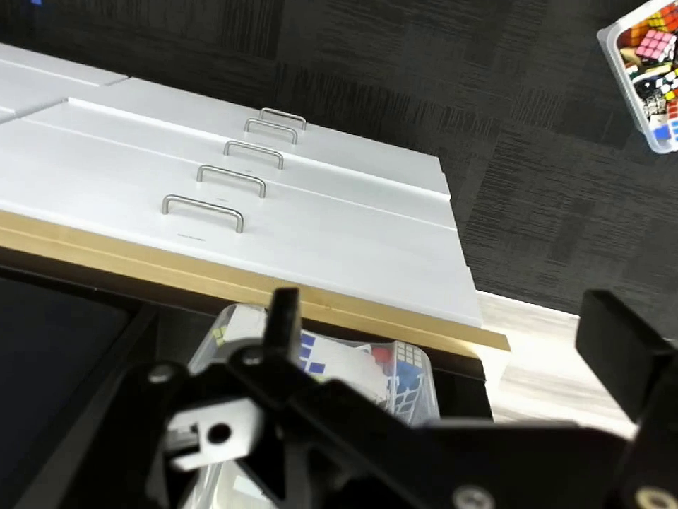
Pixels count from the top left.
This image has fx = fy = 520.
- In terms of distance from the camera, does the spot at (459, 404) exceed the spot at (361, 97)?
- No.
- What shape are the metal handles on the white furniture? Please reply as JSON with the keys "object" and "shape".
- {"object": "metal handles", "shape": "long, narrow U-shape with rounded corners"}
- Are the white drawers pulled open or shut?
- The white drawers look shut or very nearly so.
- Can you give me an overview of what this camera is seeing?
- The view is tilted, showing a white cabinet with metal handles and a wood-toned edge beside a dark patterned floor. A clear plastic bin with colorful contents sits near the bottom, and another container full of colorful puzzle cubes is at the top right. Blurry black parts, likely the gripper, fill much of the foreground.
